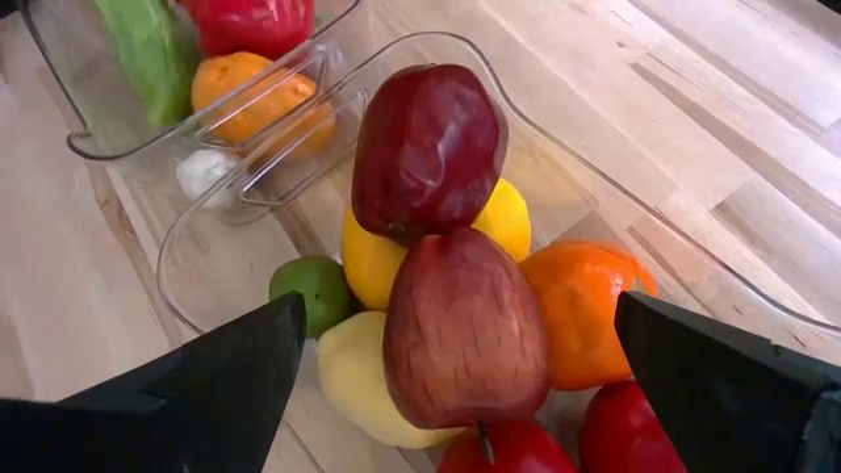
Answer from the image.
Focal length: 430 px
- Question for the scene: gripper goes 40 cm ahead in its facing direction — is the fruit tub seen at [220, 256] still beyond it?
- no
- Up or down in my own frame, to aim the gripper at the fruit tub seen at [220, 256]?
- down
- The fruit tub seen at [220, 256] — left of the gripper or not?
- yes
